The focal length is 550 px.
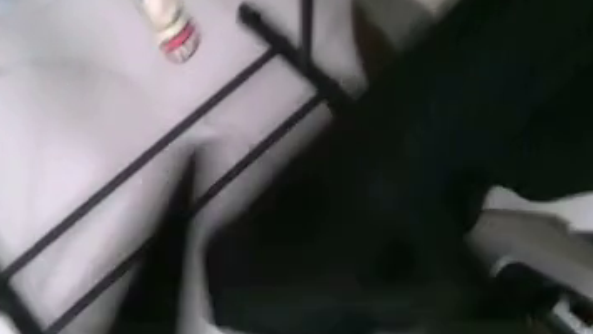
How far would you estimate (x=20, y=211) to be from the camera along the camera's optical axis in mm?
992

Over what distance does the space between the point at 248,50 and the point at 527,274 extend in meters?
0.69

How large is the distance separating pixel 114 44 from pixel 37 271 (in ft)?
1.65

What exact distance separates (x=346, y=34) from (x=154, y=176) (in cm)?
49.5

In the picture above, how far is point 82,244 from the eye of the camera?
97.0 centimetres

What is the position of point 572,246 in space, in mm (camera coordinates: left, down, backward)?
(-363, 106, -752)

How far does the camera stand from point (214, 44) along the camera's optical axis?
1140 mm

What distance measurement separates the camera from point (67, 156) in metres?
1.04

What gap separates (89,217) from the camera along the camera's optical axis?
0.99 meters

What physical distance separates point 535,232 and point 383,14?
41.7 centimetres

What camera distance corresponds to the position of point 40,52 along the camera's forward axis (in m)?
1.13

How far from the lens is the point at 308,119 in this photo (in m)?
1.09

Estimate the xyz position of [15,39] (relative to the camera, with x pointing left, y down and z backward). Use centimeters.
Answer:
(62.1, -28.3, -113.7)

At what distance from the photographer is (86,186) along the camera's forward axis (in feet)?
3.33

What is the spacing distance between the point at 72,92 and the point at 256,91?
1.265 feet

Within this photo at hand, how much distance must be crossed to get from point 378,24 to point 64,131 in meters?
0.65

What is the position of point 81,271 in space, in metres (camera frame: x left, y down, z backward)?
(0.395, 0.192, -0.953)

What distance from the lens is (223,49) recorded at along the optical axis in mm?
1135
